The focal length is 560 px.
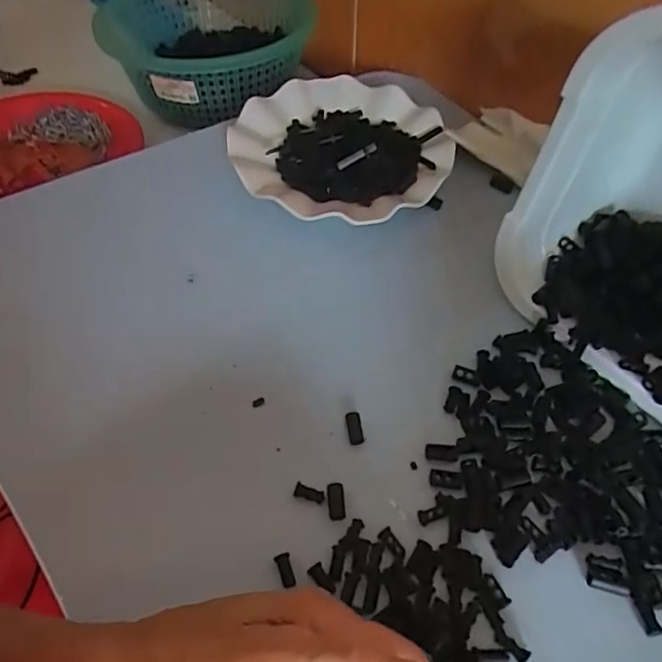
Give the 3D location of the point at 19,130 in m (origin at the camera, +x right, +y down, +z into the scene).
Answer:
(-0.361, -0.232, 0.645)

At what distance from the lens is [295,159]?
450 millimetres

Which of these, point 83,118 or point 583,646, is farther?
point 83,118

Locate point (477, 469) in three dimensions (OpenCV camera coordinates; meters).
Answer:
(0.082, 0.078, 0.312)

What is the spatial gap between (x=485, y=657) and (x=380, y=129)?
394 millimetres

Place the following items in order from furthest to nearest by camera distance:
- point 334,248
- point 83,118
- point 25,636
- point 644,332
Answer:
1. point 83,118
2. point 334,248
3. point 644,332
4. point 25,636

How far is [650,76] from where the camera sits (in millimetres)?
320

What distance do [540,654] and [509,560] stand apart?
42 millimetres

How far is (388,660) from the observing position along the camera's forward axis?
0.194m

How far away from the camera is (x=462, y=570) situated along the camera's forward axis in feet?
0.917

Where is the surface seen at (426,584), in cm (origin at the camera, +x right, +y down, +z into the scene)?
(4.7, 12.6, 27.5)

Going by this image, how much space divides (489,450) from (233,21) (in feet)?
2.395

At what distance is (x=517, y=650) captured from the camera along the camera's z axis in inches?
10.16

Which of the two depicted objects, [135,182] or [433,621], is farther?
[135,182]

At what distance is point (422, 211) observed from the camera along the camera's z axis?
0.422 metres

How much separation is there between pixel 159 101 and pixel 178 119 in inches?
1.06

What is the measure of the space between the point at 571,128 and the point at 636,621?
0.847 feet

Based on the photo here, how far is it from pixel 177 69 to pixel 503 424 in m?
0.460

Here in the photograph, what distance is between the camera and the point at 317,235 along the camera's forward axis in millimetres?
420

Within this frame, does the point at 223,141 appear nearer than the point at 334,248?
No

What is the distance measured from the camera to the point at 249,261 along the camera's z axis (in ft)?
1.509

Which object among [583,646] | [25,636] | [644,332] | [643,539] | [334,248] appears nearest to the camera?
[25,636]

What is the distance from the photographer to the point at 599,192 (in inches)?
15.28
